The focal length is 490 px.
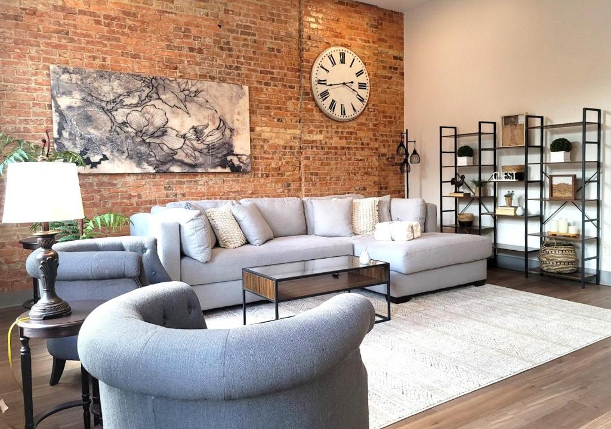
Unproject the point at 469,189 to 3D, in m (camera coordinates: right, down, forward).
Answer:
(2.07, -0.31, 6.26)

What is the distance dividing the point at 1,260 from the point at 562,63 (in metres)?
5.82

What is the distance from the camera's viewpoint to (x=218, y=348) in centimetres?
107

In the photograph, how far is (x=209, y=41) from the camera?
5441mm

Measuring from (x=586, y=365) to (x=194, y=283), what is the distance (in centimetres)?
282

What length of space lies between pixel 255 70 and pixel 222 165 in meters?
1.21

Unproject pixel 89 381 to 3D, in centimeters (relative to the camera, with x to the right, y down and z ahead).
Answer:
(-108, 83, 247)

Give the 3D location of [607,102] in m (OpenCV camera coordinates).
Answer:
(2.94, -1.10, 4.83)

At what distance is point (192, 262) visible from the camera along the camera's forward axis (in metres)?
4.06

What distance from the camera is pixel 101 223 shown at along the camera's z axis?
15.7ft

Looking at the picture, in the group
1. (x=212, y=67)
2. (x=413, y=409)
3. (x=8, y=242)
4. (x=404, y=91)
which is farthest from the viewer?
(x=404, y=91)

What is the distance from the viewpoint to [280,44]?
5.99 meters

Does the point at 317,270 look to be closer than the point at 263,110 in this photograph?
Yes

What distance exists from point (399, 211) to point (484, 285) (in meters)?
1.21

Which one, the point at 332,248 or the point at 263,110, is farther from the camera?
the point at 263,110

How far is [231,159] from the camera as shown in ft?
18.4

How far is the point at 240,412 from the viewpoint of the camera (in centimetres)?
110

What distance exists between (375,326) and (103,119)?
3.27m

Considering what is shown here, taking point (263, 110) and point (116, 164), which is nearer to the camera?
point (116, 164)

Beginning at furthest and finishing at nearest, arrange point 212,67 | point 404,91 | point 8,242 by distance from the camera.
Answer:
point 404,91, point 212,67, point 8,242

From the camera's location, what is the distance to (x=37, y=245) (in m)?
3.88

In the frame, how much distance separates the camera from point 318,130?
6340mm

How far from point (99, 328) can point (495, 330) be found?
118 inches
